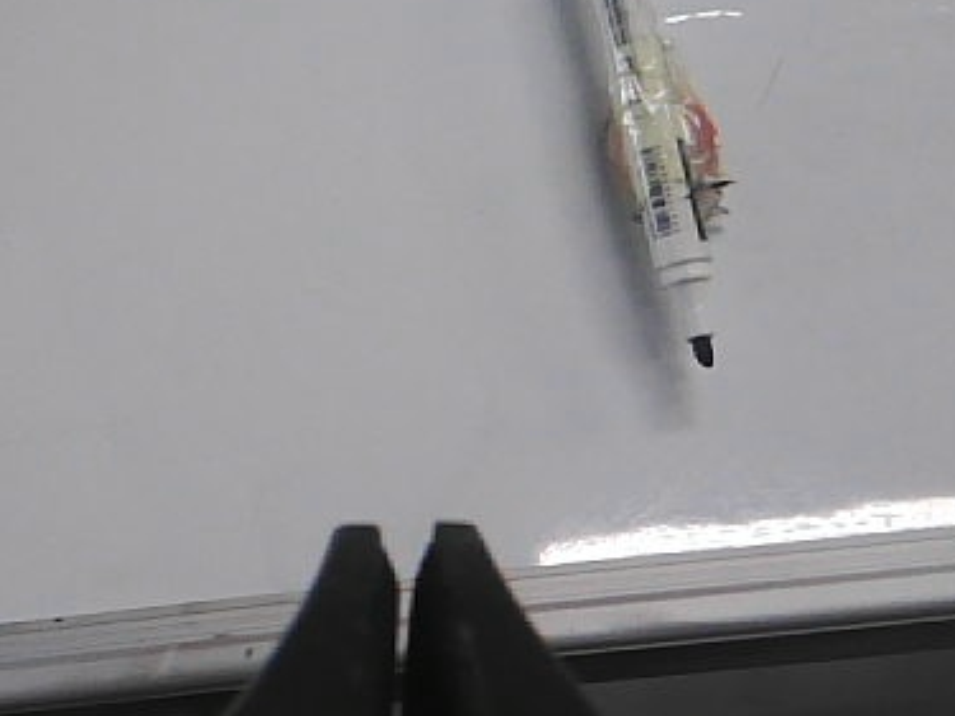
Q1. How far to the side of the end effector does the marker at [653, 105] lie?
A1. Best guess: 6.7 cm to the right.

